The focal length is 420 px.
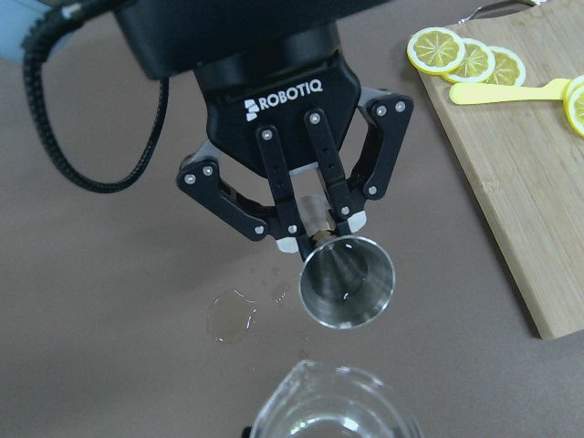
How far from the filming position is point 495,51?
442 millimetres

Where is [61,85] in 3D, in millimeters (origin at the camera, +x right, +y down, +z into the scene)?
(-250, -143, 455)

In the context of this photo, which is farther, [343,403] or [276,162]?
[343,403]

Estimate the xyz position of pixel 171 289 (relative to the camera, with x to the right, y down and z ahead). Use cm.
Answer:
(-11.2, 6.6, 38.7)

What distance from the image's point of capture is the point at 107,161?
1.399 feet

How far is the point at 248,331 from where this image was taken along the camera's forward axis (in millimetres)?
375

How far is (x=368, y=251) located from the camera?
0.763ft

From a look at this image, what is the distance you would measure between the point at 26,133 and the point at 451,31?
0.457 m

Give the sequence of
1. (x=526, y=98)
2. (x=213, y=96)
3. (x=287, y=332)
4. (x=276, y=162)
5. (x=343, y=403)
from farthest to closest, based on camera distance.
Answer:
(x=526, y=98) > (x=287, y=332) > (x=343, y=403) > (x=276, y=162) > (x=213, y=96)

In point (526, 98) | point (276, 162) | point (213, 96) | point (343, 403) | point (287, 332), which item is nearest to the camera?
point (213, 96)

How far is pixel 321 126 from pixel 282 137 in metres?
0.020

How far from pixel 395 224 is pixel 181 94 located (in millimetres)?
263

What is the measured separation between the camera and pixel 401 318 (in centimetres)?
37.9

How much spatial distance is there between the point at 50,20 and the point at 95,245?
31.2cm

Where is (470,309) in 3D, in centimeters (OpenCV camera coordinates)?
(16.0, 8.3, 38.2)

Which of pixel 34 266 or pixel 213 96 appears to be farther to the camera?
pixel 34 266

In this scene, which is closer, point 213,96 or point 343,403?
point 213,96

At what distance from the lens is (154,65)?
14.0 centimetres

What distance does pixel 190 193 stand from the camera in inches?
8.71

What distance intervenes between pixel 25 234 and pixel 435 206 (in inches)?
15.61

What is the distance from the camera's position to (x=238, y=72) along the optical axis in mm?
181

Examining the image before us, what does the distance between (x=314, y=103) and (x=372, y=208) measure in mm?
222

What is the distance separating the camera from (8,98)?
1.473 feet
